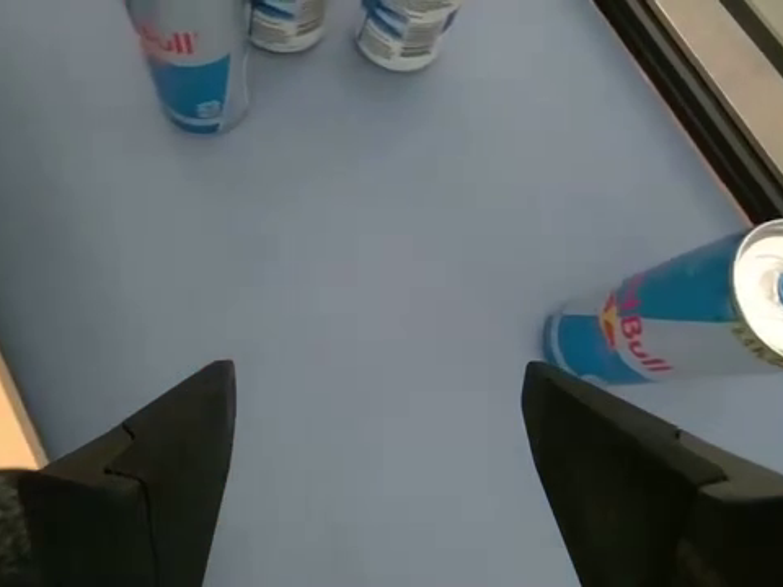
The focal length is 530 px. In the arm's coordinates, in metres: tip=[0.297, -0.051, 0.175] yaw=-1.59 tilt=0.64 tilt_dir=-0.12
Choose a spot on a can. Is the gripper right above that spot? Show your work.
Can: at (734, 310)
Spot straight below the gripper: (331, 420)
Offset right in the image ≈ 0.128 m
Offset up in the image ≈ 0.032 m
Image right, in the arm's axes = (cos(yaw), sin(yaw)) = (cos(-1.59), sin(-1.59)) = (-0.019, -1.000)
Image up, in the arm's axes = (-sin(yaw), cos(yaw)) = (1.000, -0.019)
Move = offset right × image right + offset up × image up = 0.128 × (-0.019, -1.000) + 0.032 × (1.000, -0.019) = (0.030, -0.129) m
Goal = tip + move = (0.297, -0.051) + (0.030, -0.129) = (0.327, -0.180) m
Length of the move = √(0.030² + (-0.129)²) = 0.132 m
Lined up (within 0.02 m)? 0.132 ≥ 0.02, so no
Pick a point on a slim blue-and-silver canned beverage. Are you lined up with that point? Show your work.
Slim blue-and-silver canned beverage: at (191, 31)
Spot straight below the gripper: (331, 420)
Offset right in the image ≈ -0.069 m
Offset up in the image ≈ 0.159 m
Image right, in the arm's axes = (cos(yaw), sin(yaw)) = (cos(-1.59), sin(-1.59)) = (-0.019, -1.000)
Image up, in the arm's axes = (-sin(yaw), cos(yaw)) = (1.000, -0.019)
Move = offset right × image right + offset up × image up = -0.069 × (-0.019, -1.000) + 0.159 × (1.000, -0.019) = (0.160, 0.066) m
Goal = tip + move = (0.297, -0.051) + (0.160, 0.066) = (0.457, 0.015) m
Length of the move = √(0.160² + 0.066²) = 0.173 m
Lined up (within 0.02 m)? 0.173 ≥ 0.02, so no
